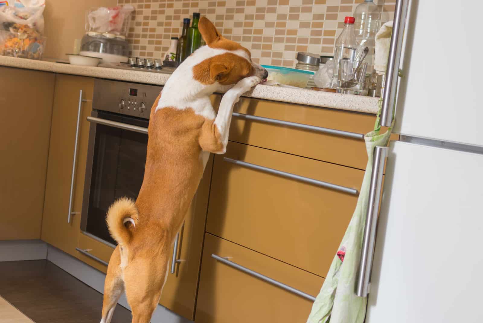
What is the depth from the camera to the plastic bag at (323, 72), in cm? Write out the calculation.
Edges: (327, 60), (327, 88)
Physical span parallel to the image plane ≈ 9.8 cm
Span in the image = 88 - 60 = 28 px
Focal length ≈ 500 px
Depth = focal length * physical span / span in the image = 500 * 9.8 / 28 = 175.0 cm
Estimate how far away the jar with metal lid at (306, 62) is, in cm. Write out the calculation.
Edges: (296, 59), (319, 63)
Physical span parallel to the image plane ≈ 9.4 cm
Span in the image = sqrt((319 - 296)^2 + (63 - 59)^2) = 23 px
Depth = focal length * physical span / span in the image = 500 * 9.4 / 23 = 204.3 cm
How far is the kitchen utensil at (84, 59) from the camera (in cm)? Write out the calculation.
Edges: (68, 58), (100, 62)
Physical span parallel to the image plane ≈ 16.3 cm
Span in the image = sqrt((100 - 68)^2 + (62 - 58)^2) = 32 px
Depth = focal length * physical span / span in the image = 500 * 16.3 / 32 = 254.7 cm
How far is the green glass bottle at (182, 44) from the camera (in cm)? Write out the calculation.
Edges: (184, 18), (179, 64)
Physical span parallel to the image plane ≈ 24.1 cm
Span in the image = sqrt((184 - 179)^2 + (64 - 18)^2) = 46 px
Depth = focal length * physical span / span in the image = 500 * 24.1 / 46 = 262.0 cm
